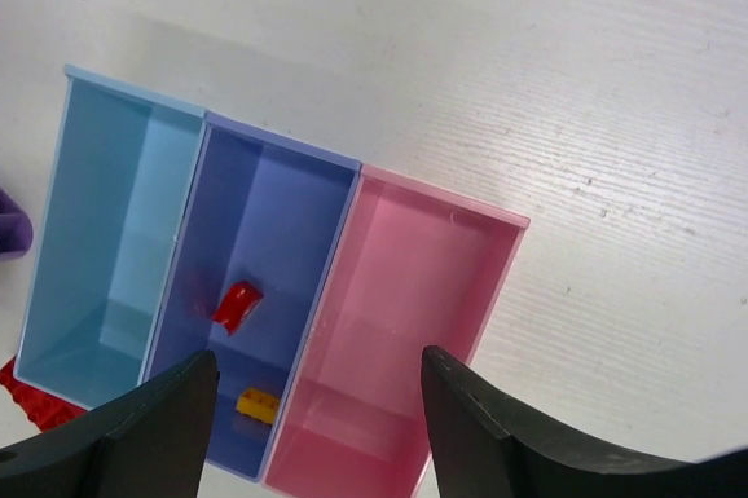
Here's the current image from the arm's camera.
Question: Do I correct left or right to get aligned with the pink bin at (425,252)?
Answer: right

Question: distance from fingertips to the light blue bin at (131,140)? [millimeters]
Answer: about 216 mm

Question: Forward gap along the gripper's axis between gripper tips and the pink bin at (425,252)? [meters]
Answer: about 0.12 m

